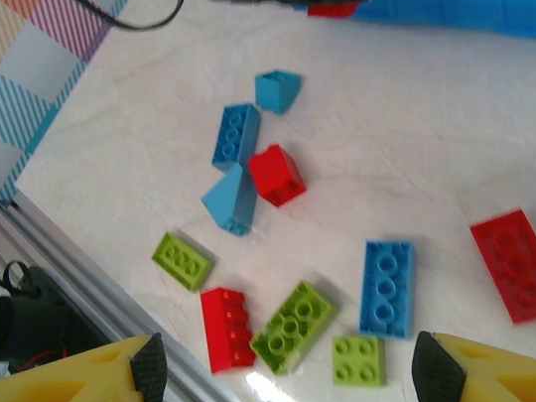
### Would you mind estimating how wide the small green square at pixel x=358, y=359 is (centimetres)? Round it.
3 centimetres

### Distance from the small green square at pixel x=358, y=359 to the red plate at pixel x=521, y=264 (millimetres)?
116 millimetres

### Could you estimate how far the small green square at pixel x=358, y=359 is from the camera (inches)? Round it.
10 inches

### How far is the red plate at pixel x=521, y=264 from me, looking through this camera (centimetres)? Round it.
23 centimetres

